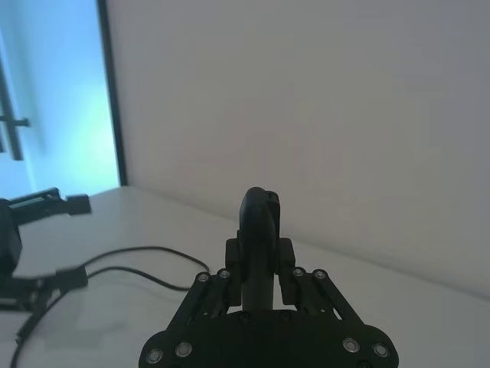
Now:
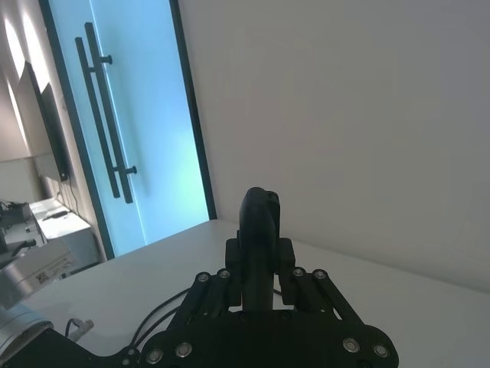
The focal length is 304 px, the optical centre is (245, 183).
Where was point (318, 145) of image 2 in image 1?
[237, 124]
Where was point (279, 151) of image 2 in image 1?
[200, 125]
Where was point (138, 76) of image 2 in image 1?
[37, 11]
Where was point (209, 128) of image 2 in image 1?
[126, 90]
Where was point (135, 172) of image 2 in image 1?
[27, 125]
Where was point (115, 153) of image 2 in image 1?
[2, 101]
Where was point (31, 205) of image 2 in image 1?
out of view
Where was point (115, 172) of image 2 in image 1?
[1, 122]
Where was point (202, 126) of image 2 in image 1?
[118, 86]
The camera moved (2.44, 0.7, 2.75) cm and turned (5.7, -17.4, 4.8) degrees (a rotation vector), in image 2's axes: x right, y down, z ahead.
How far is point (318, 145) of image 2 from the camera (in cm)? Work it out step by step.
Match in image 1: (237, 124)
Lens distortion: small
Corrected for the turn = (237, 124) rotated by (-5.7, 17.4, -4.8) degrees = (327, 150)
Parallax in x = 327 − 318 = 9 px, too small to triangulate
Estimated depth ≈ 54.1 cm
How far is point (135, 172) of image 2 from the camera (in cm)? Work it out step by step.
Match in image 1: (27, 125)
Lens distortion: small
Corrected for the turn = (27, 125) rotated by (-5.7, 17.4, -4.8) degrees = (144, 174)
Parallax in x = 144 − 135 = 9 px, too small to triangulate
Estimated depth ≈ 139.7 cm
